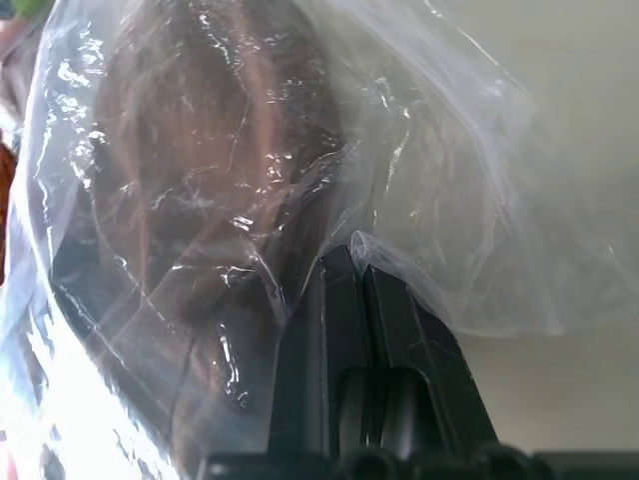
Input: Need to know the nearer one: the spot at pixel x=440, y=344 or the spot at pixel x=217, y=314.
A: the spot at pixel x=440, y=344
B: the spot at pixel x=217, y=314
Output: A
Input: If I drew a straight line from the spot at pixel x=287, y=175 to the spot at pixel x=440, y=344, how long would it be?
A: 0.24 m
B: 0.11 m
C: 0.02 m
D: 0.05 m
Output: D
Input: Using depth, how far is the spot at pixel x=217, y=314 from the spot at pixel x=346, y=224?
A: 0.07 m
B: 0.04 m
C: 0.14 m
Output: B
Input: Please report the distance between the lens and the spot at pixel x=429, y=351.
A: 0.14 m
B: 0.06 m
Output: B
Input: What is the Euclidean distance between the spot at pixel x=429, y=351 and the spot at pixel x=381, y=158?
A: 0.09 m
B: 0.05 m
Output: B
Input: What's the depth to the spot at pixel x=282, y=308?
A: 0.04 m
B: 0.06 m
C: 0.09 m
D: 0.03 m
Output: C
Input: For this image, is the spot at pixel x=287, y=175 less than 0.05 m away from the camera?
A: No
B: Yes
Output: A
